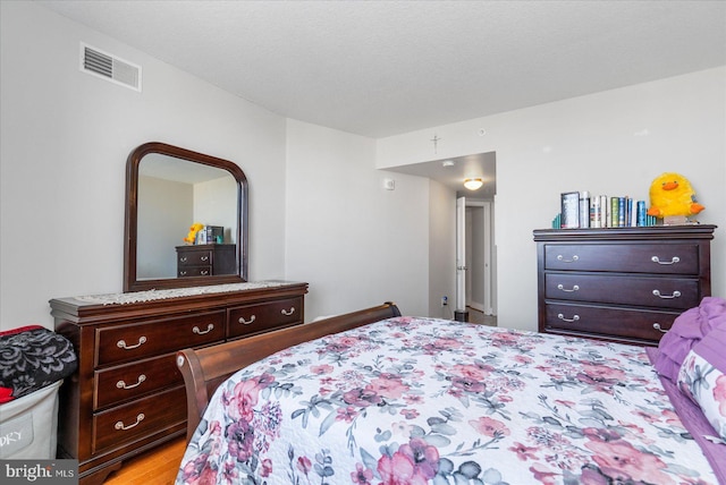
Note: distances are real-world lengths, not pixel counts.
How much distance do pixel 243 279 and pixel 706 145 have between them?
3643 millimetres

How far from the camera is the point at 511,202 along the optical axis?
3.30m

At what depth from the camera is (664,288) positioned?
6.95 ft

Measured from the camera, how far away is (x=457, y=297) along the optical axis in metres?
5.13

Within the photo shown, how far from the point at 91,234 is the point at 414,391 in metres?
2.10

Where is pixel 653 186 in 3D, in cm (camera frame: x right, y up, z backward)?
(210, 40, -253)

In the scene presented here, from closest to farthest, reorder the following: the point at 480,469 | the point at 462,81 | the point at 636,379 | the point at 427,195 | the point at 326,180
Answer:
the point at 480,469 < the point at 636,379 < the point at 462,81 < the point at 326,180 < the point at 427,195

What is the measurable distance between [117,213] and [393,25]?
6.65 ft

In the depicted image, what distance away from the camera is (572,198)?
267 cm

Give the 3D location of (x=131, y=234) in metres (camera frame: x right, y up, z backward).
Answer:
(-1.48, 0.05, -2.23)

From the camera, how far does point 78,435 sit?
1.69 meters

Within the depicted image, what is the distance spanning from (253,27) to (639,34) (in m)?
2.30

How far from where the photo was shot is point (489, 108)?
10.6ft

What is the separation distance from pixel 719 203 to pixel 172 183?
3.87 m

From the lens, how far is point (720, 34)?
2105 mm

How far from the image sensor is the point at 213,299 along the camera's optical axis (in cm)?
223

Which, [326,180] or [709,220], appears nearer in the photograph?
[709,220]

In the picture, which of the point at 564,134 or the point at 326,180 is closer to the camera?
the point at 564,134

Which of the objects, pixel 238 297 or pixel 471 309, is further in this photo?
pixel 471 309

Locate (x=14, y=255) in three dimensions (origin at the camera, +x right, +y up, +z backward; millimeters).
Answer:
(-1770, -66, -1778)

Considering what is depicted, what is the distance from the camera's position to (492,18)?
1960mm

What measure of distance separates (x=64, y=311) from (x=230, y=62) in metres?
1.83

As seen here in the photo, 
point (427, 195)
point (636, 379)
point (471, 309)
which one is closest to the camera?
point (636, 379)
